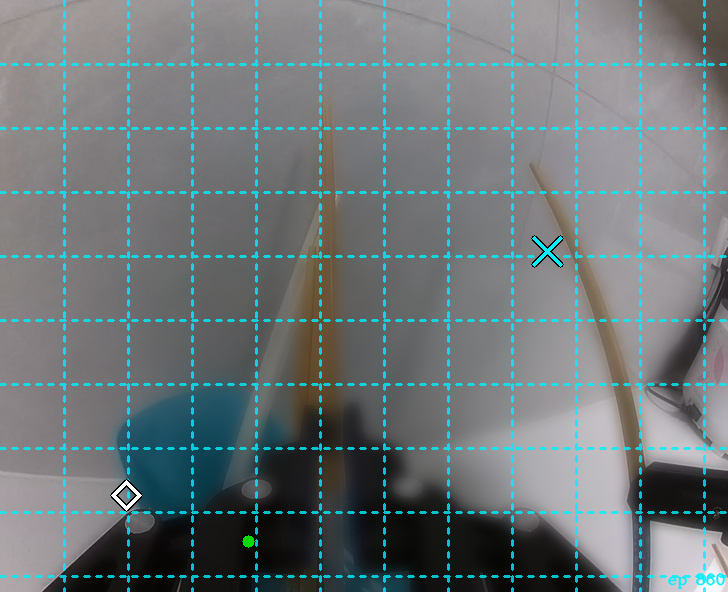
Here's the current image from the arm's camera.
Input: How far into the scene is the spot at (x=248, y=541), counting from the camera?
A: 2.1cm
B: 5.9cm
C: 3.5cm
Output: B
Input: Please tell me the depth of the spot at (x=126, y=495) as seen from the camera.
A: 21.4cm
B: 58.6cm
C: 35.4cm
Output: A
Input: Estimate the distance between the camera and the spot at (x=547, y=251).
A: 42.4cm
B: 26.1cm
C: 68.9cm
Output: B
